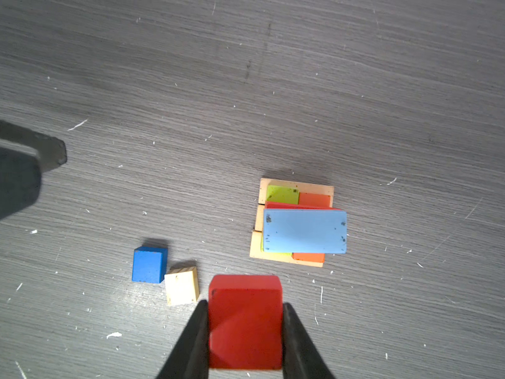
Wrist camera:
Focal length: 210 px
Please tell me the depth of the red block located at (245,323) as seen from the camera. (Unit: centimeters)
~8.1 cm.
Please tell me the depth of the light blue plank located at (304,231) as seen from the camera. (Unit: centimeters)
~15.3 cm.
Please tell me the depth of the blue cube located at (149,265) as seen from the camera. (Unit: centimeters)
~21.3 cm.
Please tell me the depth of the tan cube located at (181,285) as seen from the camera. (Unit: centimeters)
~21.5 cm.
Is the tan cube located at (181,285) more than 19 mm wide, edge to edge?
Yes.
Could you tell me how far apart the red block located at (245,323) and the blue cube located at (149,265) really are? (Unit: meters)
~0.169 m.
